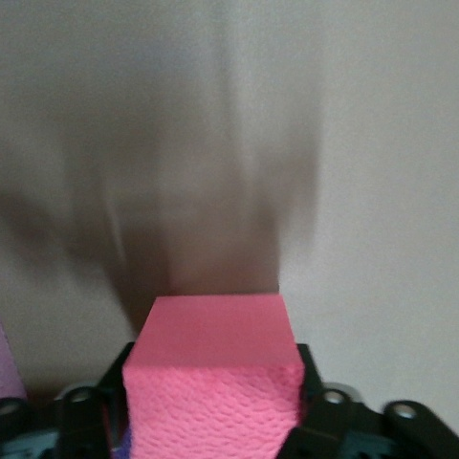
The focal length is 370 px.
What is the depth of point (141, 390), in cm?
12.0
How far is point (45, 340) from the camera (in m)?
0.176
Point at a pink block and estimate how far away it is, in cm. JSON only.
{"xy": [212, 370], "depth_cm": 11.9}
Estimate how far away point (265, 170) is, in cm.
15.4
